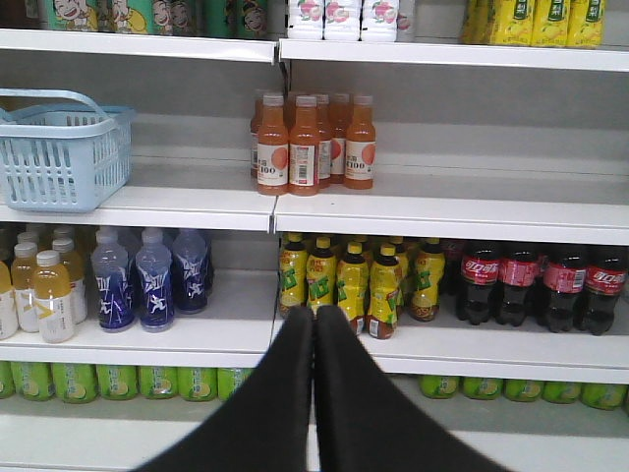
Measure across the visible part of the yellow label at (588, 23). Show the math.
True size ≈ 6.2 cm
Edges: (569, 22), (604, 24)
Size in the image = √((604 − 569)² + (24 − 22)²) = 35 px
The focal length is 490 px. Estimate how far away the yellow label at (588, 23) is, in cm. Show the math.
Distance from the camera = focal length × true size ÷ size in the image = 490 × 6.2 ÷ 35 = 86.8 cm
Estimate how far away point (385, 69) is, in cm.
112.8
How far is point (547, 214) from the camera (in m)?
0.94
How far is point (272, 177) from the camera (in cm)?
97.9
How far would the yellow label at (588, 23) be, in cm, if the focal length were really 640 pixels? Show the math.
Distance from the camera = focal length × true size ÷ size in the image = 640 × 6.2 ÷ 35 = 113.4 cm
